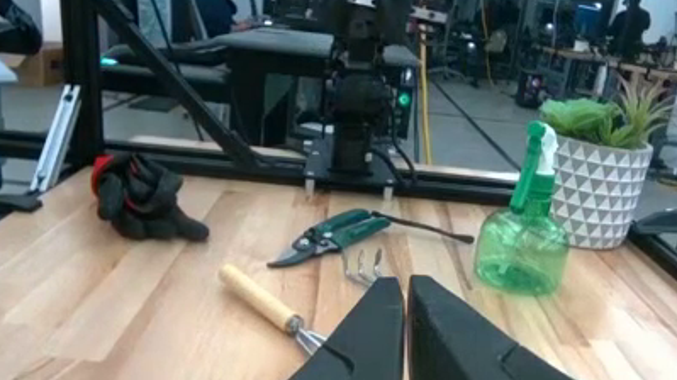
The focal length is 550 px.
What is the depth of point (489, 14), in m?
5.459
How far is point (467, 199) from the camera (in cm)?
77.3
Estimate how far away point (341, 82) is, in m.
0.710
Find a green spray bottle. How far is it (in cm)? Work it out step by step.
Position in the image: (521, 253)
Endpoints: (511, 292), (552, 129)
Span in the image = √((552 − 511)² + (292 − 129)²) = 168 px
True span ≈ 15.7 cm
Depth = focal length × true span ÷ span in the image = 550 × 15.7 ÷ 168 = 51.4 cm
